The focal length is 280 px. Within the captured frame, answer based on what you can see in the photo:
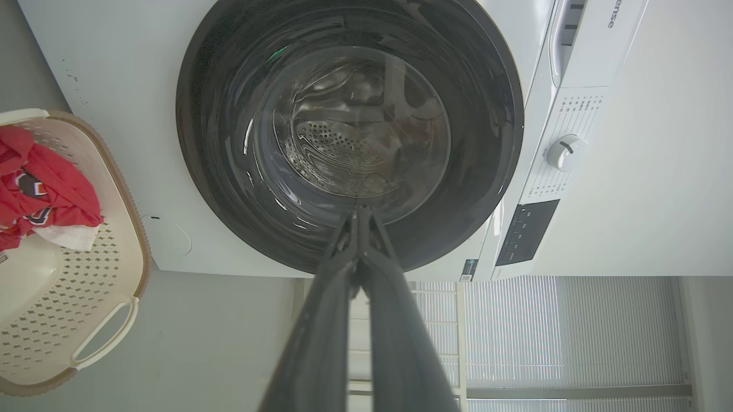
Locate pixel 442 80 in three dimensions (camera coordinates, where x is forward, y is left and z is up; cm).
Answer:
(37.9, -10.6, 15.9)

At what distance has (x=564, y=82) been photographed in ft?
1.265

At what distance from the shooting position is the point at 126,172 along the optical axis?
0.491 m

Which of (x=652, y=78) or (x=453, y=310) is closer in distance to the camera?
(x=652, y=78)

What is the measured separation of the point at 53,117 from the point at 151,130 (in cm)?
13.8

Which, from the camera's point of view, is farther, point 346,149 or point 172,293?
point 172,293

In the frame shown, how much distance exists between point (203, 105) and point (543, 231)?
62.8 cm

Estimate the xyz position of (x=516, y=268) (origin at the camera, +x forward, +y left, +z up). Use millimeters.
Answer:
(595, -324, -148)

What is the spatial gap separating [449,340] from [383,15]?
1926 millimetres

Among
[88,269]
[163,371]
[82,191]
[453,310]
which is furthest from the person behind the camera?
[453,310]

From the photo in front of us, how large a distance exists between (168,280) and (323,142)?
1.843 feet

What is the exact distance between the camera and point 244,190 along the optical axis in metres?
0.460

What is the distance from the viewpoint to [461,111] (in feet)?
1.291

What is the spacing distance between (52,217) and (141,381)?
47.7cm

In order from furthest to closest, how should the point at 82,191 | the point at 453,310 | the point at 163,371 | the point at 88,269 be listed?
the point at 453,310
the point at 163,371
the point at 88,269
the point at 82,191

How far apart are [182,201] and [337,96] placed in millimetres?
346

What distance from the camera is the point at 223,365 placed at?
95.5cm

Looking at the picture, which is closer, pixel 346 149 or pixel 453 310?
pixel 346 149

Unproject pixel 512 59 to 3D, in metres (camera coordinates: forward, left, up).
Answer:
(0.351, -0.189, 0.177)

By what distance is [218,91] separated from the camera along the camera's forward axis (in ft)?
1.244

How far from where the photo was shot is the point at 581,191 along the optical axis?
1.653 ft

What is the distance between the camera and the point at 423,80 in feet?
1.304

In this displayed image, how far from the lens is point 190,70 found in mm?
359
